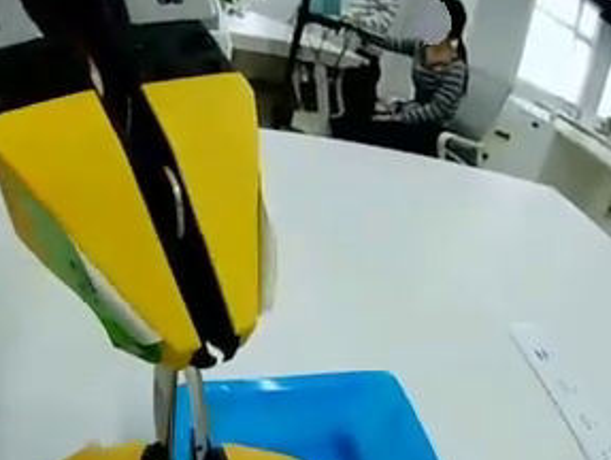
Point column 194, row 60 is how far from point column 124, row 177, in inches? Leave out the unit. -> 1.3
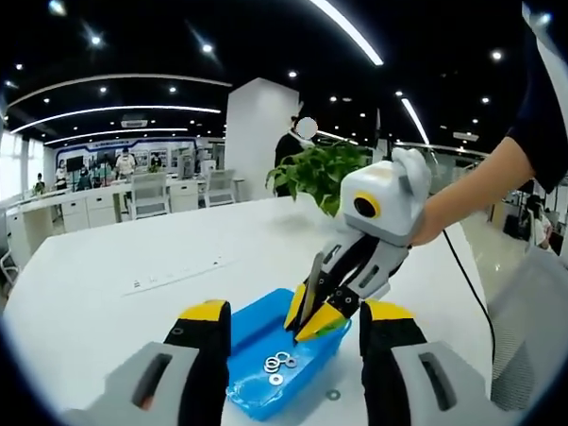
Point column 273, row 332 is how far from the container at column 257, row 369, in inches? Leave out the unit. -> 2.8
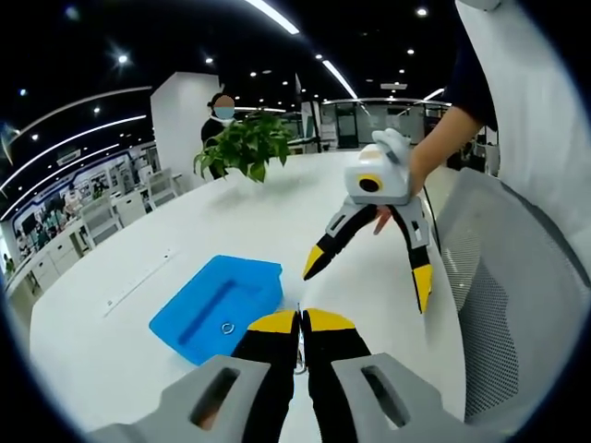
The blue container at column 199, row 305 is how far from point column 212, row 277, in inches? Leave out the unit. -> 2.1
